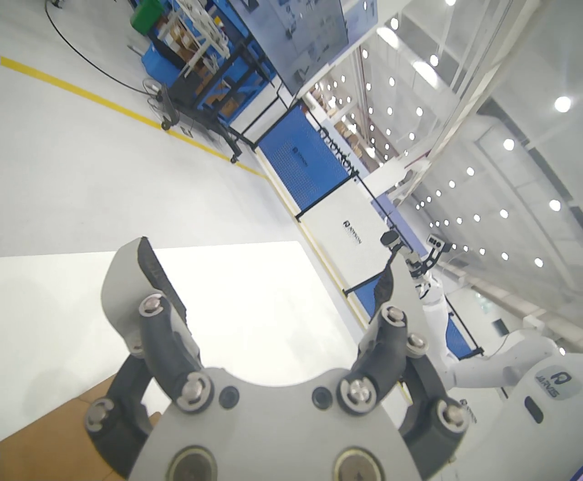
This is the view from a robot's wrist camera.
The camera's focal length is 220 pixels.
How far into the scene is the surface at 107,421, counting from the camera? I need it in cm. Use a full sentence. Measured from the camera, the surface at 107,421 is 6.1 centimetres away.
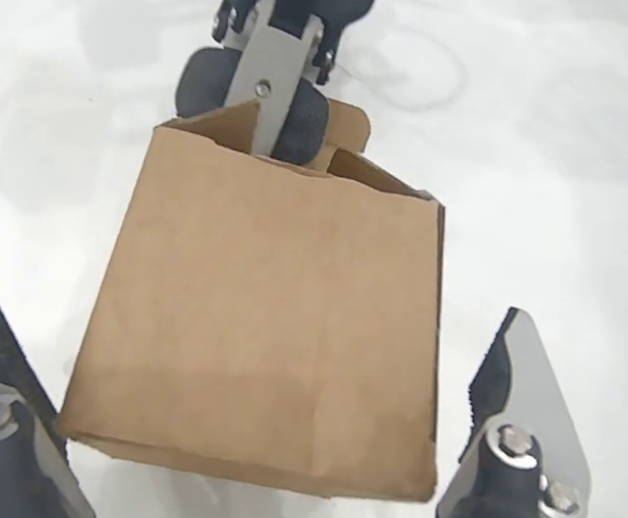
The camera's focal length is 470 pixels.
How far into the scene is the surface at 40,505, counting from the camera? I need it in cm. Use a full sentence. Measured from the camera, the surface at 40,505 is 6.4 centimetres away.
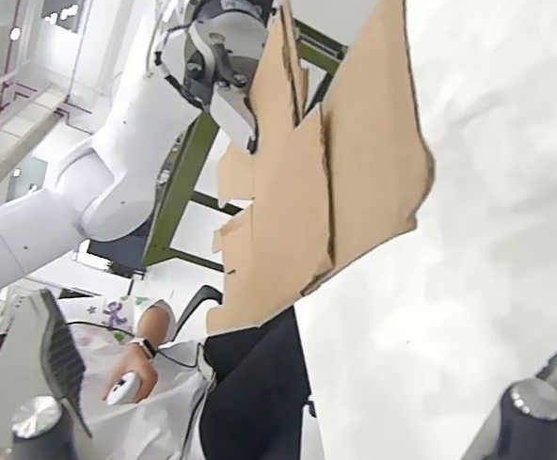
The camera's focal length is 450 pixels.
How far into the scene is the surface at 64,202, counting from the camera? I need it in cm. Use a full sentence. Measured from the camera, the surface at 64,202 is 57.1 centimetres away.
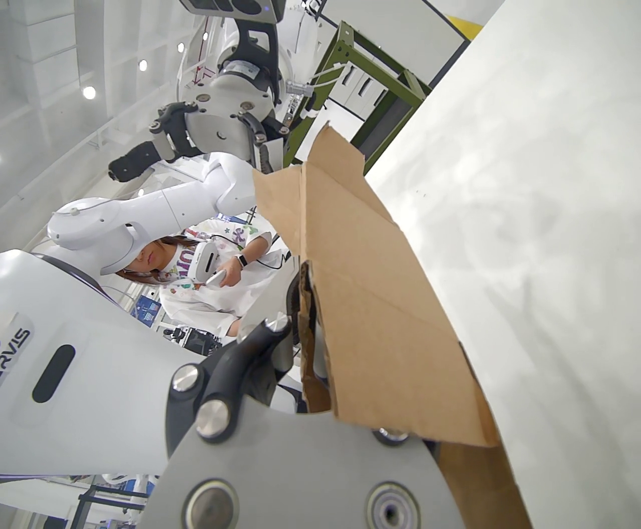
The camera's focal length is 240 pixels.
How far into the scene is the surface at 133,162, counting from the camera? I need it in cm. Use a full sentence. Measured from the camera, the surface at 133,162 is 17.6 centimetres away.
